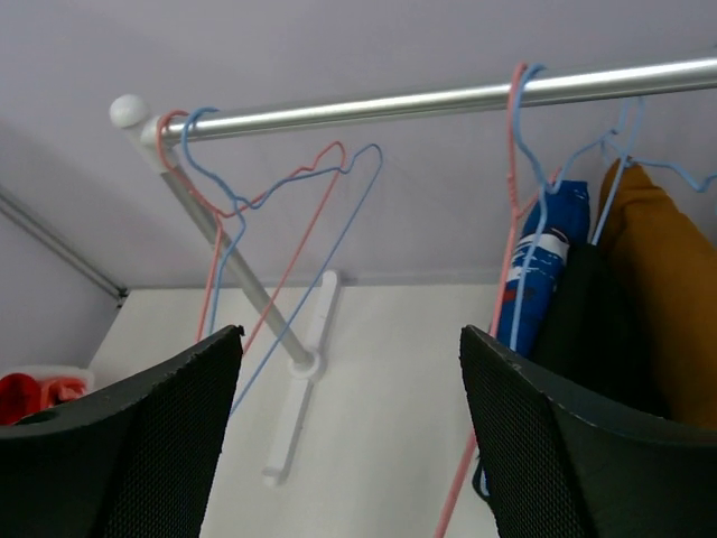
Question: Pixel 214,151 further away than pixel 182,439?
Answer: Yes.

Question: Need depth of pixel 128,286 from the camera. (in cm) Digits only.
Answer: 102.9

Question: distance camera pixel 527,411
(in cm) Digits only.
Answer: 9.1

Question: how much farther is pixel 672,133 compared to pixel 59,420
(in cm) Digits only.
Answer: 41.6

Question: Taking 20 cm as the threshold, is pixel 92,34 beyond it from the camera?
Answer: Yes.

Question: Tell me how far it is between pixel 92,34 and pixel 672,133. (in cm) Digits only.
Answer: 68.4

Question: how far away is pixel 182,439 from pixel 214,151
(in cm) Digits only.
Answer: 60.2

